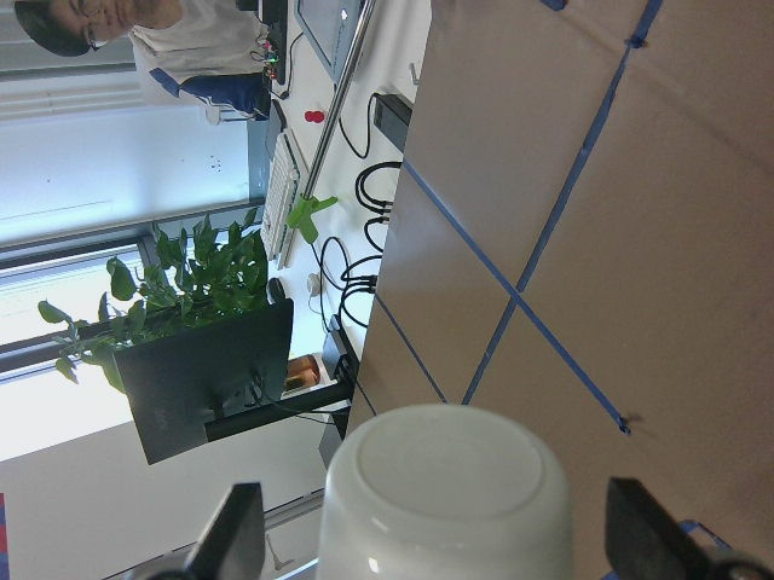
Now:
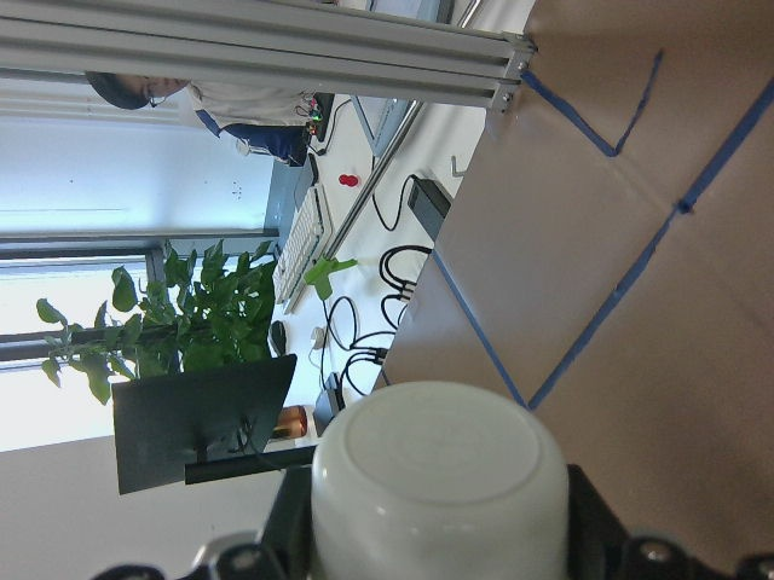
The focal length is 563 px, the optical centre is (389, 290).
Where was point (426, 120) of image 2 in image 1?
[379, 33]
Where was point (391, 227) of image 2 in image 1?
[363, 154]
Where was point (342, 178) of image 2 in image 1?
[308, 115]
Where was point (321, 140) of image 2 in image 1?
[281, 83]
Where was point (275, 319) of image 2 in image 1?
[270, 277]
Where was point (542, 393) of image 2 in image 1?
[528, 272]
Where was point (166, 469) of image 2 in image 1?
[187, 431]
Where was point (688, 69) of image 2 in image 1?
out of view
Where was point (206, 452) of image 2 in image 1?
[222, 409]
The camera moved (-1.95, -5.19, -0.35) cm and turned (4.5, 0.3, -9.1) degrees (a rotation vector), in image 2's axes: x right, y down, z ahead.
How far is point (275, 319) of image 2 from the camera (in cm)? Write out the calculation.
Same point in image 1: (270, 277)
Lens distortion: small
Corrected for the turn = (270, 277) rotated by (-4.5, -0.3, 9.1) degrees = (267, 302)
Shift in y = 302 − 319 = -17 px
Pixels from centre = 302 − 290 = 12 px
Depth = (focal length × move down − pixels from centre × move ahead) / shift = (563 × (-5.19) − 12 × (-0.35)) / (-17) = (-2921.97 − (-4.2)) / (-17) = -2917.77 / (-17) = 171.6 cm
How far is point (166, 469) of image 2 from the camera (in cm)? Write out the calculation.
Same point in image 1: (187, 431)
Lens distortion: small
Corrected for the turn = (187, 431) rotated by (-4.5, -0.3, 9.1) degrees = (156, 444)
Shift in y = 444 − 469 = -25 px
Pixels from centre = 444 − 290 = 154 px
Depth = (focal length × move down − pixels from centre × move ahead) / shift = (563 × (-5.19) − 154 × (-0.35)) / (-25) = (-2921.97 − (-53.9)) / (-25) = -2868.07 / (-25) = 114.7 cm
